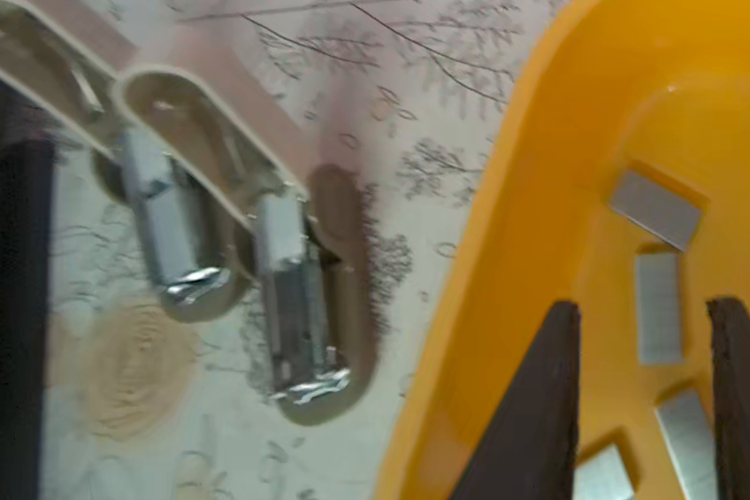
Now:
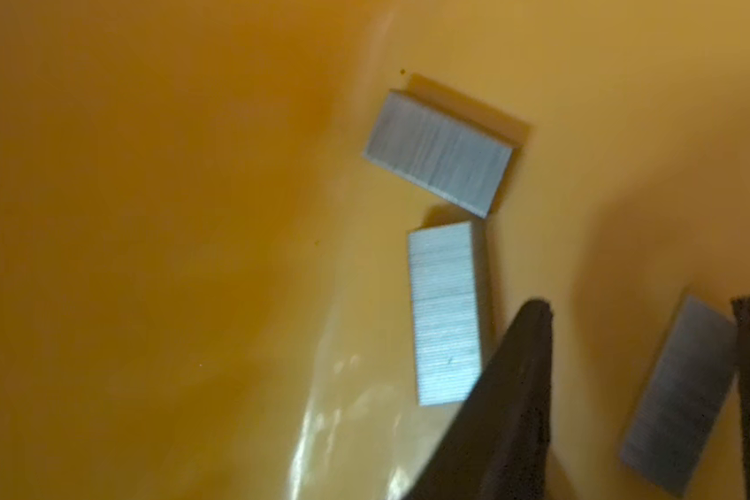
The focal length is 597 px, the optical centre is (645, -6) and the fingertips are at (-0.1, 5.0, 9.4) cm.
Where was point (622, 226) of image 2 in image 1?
out of view
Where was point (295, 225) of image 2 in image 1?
[572, 242]
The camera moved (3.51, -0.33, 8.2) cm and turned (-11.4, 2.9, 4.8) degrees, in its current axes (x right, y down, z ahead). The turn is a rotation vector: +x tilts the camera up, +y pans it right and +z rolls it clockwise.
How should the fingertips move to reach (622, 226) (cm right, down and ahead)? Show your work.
Match in image 1: out of view, so can't triangulate
Depth ≈ 11.0 cm
Right of the camera ≈ -0.4 cm
Down from the camera ≈ 4.0 cm
Offset = (right, down, depth) - fingertips = (-0.4, 4.0, 11.0) - (-0.1, 5.0, 9.4) = (-0.3, -1.0, 1.6) cm
Between the fingers? no
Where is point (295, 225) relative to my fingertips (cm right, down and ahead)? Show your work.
Match in image 1: (572, 242)
Lens distortion: small
With the camera's turn undone = (572, 242) rotated by (11.4, -2.9, -4.8) degrees = (562, 119)
Disparity in x = 562 - 295 = 267 px
Pixels from centre = 562 - 645 = -83 px
Depth = (focal length × move right - pixels from centre × move ahead) / disparity = (597 × 3.51 - (-83) × 8.2) / 267 = (2095.47 - (-680.6)) / 267 = 2776.07 / 267 = 10.4 cm
Right of the camera ≈ -6.1 cm
Down from the camera ≈ 3.8 cm
Offset = (right, down, depth) - fingertips = (-6.1, 3.8, 10.4) - (-0.1, 5.0, 9.4) = (-6.0, -1.2, 1.0) cm
Between the fingers? no
